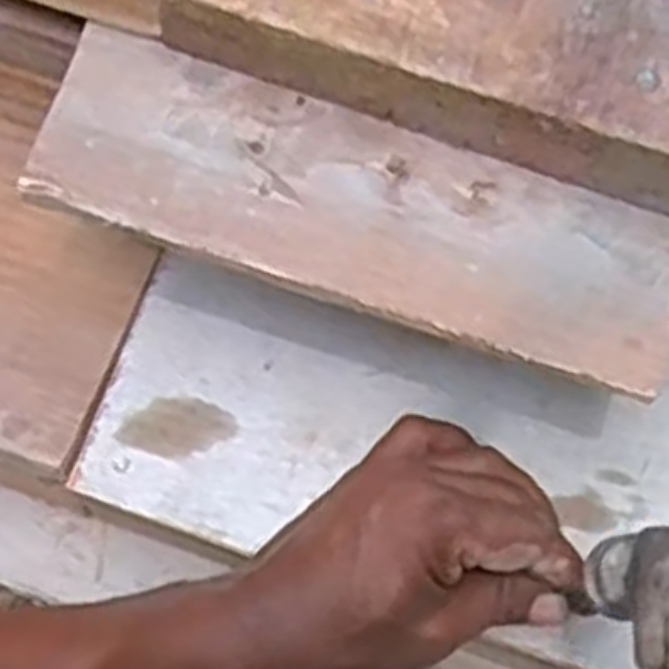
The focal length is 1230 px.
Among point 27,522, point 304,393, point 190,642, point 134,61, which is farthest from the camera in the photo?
point 27,522

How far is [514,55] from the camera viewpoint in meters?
0.406

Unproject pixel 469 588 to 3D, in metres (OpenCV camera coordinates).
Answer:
(0.047, 0.088, 0.421)

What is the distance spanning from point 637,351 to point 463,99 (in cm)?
10.2

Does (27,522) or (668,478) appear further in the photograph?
(27,522)

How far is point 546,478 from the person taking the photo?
47.7 centimetres

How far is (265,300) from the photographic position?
506 mm

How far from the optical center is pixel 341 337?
49.9 centimetres

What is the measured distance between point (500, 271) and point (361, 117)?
0.074 m

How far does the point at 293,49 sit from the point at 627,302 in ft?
0.458

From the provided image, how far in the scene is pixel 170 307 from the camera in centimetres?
50.3

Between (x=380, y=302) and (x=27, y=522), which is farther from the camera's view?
(x=27, y=522)

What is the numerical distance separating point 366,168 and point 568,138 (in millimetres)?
71

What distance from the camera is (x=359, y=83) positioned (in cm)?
41.9

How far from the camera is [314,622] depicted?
0.400m

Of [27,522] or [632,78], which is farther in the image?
[27,522]

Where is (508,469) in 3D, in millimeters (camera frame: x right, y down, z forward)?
(65, 51, 454)

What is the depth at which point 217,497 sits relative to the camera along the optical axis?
1.571 ft

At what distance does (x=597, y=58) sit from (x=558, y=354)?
9.7 cm

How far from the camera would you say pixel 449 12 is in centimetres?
41.0

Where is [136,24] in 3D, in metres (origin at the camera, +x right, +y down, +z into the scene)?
(-0.068, -0.107, 0.437)

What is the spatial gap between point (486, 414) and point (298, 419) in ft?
0.246

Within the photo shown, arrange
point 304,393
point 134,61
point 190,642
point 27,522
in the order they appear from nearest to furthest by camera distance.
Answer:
point 190,642 → point 134,61 → point 304,393 → point 27,522
